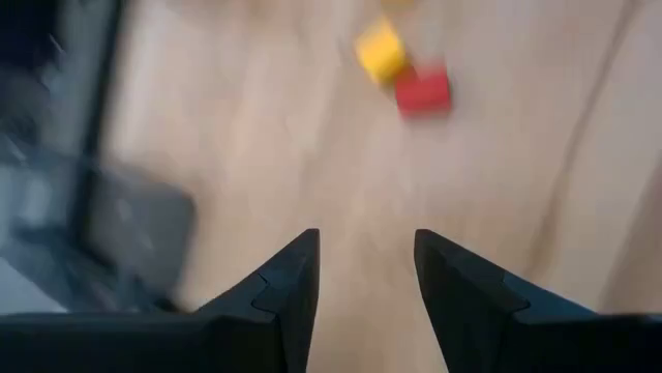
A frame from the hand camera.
- From this view, does the block located at (421, 86) appear narrower than 5 centimeters?
- yes
- Tell me the move, in the camera's own directions (left/right, up/down, forward/back), that brings the yellow cube located at (380, 48) to where the block located at (421, 86) is.
- 3.0 centimeters right, then 3.0 centimeters down, then 0.4 centimeters back
